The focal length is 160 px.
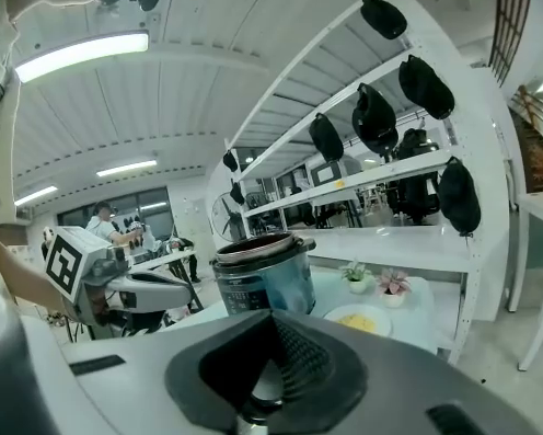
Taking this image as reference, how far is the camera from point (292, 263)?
35.2cm

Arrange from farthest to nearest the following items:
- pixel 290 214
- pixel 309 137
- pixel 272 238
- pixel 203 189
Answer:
pixel 290 214 > pixel 203 189 > pixel 309 137 > pixel 272 238

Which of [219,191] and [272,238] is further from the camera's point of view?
[219,191]

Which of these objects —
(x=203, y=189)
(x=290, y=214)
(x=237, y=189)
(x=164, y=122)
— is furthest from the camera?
(x=290, y=214)

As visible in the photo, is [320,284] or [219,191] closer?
[320,284]

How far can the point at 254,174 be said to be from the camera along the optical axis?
74.05 inches

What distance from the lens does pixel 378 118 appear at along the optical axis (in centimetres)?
54.4

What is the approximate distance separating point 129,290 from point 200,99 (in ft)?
9.764

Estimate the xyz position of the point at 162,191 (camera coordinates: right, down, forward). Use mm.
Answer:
(-3120, -794, 4281)

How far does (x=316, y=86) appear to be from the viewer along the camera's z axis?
45.36 inches

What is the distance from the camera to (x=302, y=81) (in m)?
1.078

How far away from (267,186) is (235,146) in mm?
4179

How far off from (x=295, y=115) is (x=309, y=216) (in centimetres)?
186.4

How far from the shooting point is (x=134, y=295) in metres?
0.136

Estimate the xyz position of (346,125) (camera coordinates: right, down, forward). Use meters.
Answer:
(0.529, -0.665, 1.055)

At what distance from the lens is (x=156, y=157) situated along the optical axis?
333.9 centimetres

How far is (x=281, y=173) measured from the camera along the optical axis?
7.096 feet

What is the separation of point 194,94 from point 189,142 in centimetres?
147.7

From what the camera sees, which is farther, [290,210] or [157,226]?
[290,210]

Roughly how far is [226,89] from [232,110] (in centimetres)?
55.8

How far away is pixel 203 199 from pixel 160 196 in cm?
123.9

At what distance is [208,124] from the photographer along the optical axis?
2.934 metres

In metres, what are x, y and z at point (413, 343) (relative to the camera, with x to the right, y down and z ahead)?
(0.258, 0.223, 0.193)
